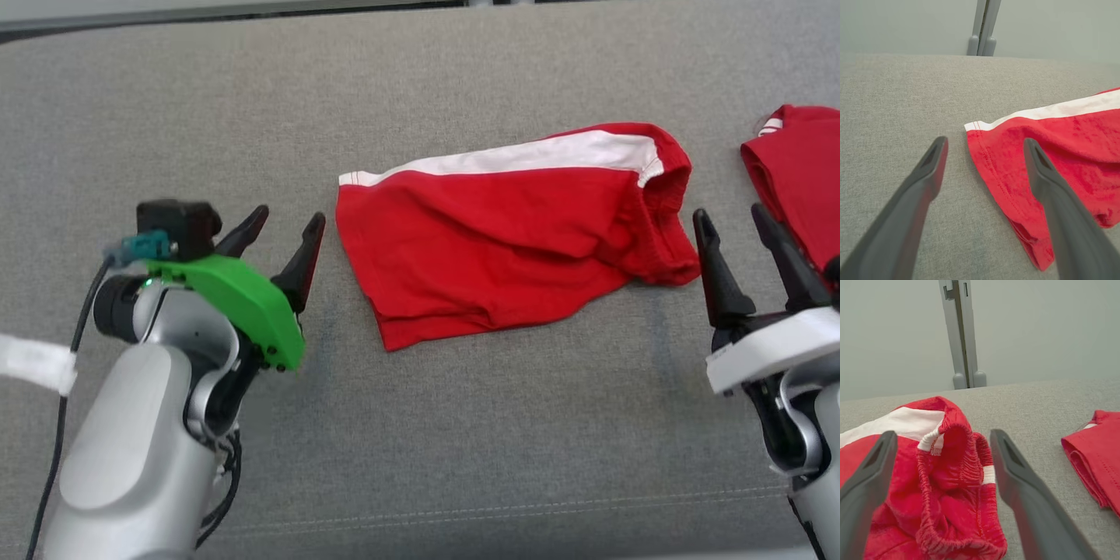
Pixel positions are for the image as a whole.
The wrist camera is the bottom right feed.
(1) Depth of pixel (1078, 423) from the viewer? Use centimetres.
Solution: The depth is 31.5cm.
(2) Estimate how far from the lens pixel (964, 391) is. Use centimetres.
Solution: I'd estimate 43.0cm.
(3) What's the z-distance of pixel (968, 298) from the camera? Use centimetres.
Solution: Its depth is about 65.7cm.
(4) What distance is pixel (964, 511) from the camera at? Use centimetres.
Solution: 20.4cm or so.
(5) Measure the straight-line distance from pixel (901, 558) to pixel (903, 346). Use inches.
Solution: About 26.9in, straight-line.
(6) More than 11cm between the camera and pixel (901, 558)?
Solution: yes
